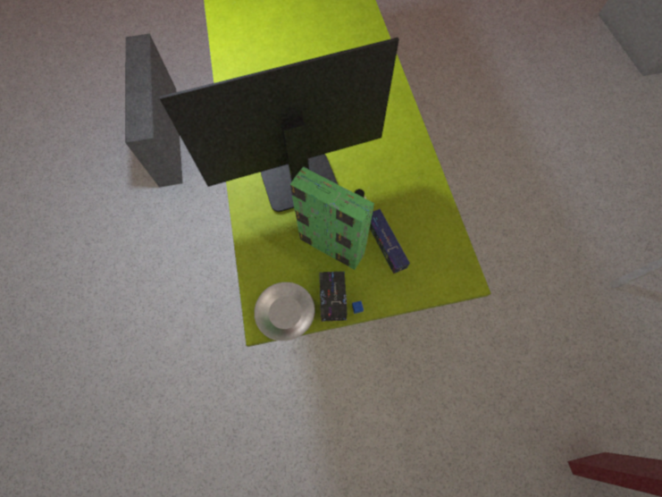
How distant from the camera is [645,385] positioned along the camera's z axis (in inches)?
70.34

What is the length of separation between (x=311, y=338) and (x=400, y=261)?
973mm

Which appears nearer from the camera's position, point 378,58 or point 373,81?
point 378,58

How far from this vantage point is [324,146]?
1077 millimetres

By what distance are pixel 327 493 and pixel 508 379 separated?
0.98 metres

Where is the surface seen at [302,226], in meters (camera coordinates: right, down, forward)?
(-0.077, -0.059, 1.024)

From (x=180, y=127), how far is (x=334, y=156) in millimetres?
523

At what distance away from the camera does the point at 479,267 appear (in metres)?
1.08

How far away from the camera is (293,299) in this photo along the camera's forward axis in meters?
1.04

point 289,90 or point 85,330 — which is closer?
point 289,90

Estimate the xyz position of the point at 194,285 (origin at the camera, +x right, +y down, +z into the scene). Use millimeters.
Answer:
(-720, 196, 1994)

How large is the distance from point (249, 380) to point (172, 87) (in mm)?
1904

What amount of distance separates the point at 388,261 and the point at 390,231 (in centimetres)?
8.5

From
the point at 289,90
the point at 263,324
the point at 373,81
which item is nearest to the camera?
the point at 289,90

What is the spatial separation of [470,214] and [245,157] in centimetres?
153.3

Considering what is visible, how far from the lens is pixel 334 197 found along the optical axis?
0.84 meters

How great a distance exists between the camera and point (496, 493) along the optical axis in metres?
1.61

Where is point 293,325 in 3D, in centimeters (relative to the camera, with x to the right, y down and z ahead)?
(-10.0, 20.7, 101.4)

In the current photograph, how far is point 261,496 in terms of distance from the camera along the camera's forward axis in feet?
5.29

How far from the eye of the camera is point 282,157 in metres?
1.06

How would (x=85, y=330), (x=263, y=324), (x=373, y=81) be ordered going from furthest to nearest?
1. (x=85, y=330)
2. (x=263, y=324)
3. (x=373, y=81)

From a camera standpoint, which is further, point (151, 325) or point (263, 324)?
point (151, 325)

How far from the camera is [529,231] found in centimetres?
211.1
